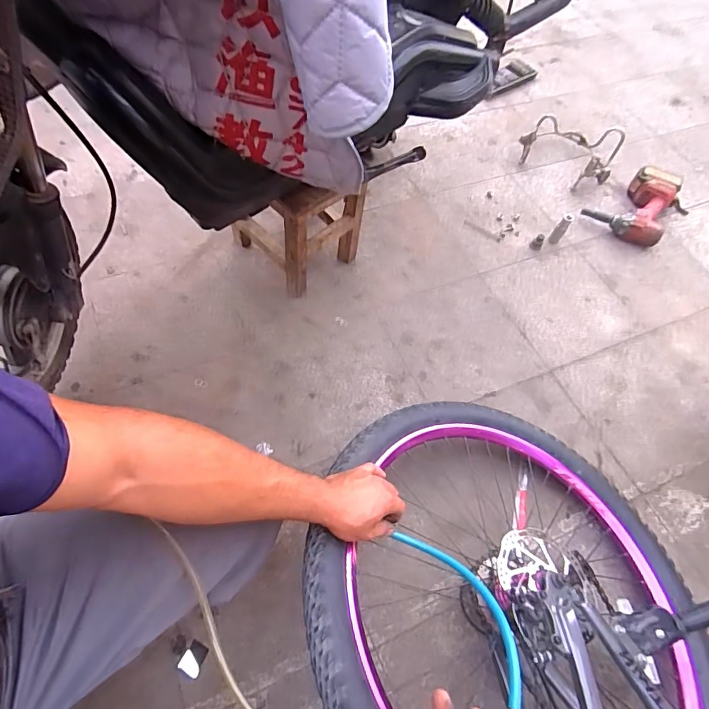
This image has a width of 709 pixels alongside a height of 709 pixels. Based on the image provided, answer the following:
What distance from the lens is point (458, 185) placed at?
4.339 feet

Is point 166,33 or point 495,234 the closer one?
point 166,33

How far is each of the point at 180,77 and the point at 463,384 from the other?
739mm

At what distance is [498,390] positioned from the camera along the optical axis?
37.85 inches

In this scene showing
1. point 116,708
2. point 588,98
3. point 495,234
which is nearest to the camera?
point 116,708

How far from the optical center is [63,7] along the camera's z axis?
50.6cm

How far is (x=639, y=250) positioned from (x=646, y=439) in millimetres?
571

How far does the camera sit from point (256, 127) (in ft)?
1.949

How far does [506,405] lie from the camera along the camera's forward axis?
944 millimetres

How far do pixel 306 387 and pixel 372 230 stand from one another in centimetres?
49.3

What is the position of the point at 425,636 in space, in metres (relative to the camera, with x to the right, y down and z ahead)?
(0.116, 0.470, 0.700)

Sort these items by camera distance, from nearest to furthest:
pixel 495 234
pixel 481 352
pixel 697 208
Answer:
pixel 481 352
pixel 495 234
pixel 697 208

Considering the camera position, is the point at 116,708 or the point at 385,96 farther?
the point at 116,708

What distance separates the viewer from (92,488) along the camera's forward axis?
32.7 centimetres

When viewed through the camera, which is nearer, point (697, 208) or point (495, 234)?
point (495, 234)

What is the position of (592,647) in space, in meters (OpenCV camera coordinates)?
(0.399, 0.497, 0.727)

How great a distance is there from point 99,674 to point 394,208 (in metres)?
1.160

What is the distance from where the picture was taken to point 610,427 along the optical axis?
3.077 feet

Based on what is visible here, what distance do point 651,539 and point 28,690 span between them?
90.4cm

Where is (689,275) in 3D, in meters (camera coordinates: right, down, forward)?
(0.866, -0.201, 1.194)

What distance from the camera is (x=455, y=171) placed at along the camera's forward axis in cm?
136.5

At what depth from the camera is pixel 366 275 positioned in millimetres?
1101

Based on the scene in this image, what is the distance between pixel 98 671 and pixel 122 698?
29.8cm
